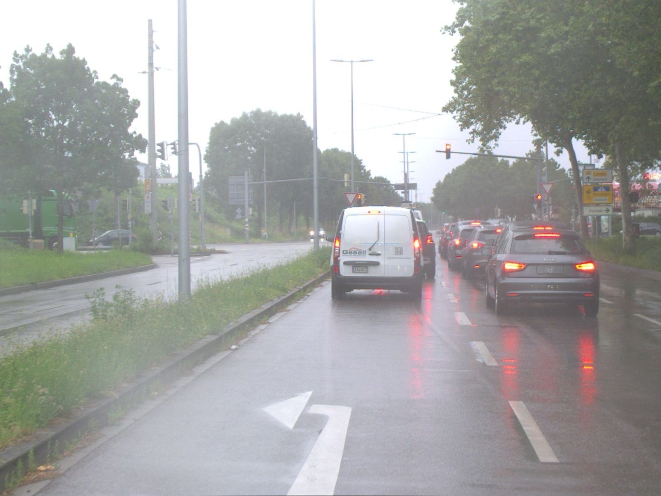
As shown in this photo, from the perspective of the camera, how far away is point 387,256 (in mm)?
26515

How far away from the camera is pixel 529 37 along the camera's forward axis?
4301 centimetres

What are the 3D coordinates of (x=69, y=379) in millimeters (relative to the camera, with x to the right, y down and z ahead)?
(-1744, 871, 9431)

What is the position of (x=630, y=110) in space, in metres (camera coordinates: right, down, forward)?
(9.84, -4.47, 46.54)

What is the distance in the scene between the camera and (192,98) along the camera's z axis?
19.5m

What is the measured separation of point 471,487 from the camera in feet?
26.3

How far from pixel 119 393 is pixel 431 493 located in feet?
11.5

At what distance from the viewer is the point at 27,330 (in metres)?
12.1

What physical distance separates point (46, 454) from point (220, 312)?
9872 millimetres

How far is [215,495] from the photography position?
7811 mm

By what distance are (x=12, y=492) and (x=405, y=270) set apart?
19283 mm

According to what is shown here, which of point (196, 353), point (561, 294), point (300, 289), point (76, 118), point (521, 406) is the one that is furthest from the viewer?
point (76, 118)

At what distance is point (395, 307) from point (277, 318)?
229 inches

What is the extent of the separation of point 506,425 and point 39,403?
351cm

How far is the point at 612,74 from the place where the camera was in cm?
4671

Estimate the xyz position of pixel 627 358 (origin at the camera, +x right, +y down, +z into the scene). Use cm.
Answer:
(1430, 530, 6842)

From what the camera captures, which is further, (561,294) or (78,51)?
(78,51)

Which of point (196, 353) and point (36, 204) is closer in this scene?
point (196, 353)

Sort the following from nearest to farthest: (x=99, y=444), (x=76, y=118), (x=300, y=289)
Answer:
(x=99, y=444) < (x=300, y=289) < (x=76, y=118)

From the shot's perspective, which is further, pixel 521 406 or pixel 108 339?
pixel 108 339

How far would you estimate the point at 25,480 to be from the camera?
25.2 ft

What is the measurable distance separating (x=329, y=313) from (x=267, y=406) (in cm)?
1141

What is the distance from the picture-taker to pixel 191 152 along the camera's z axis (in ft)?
64.0
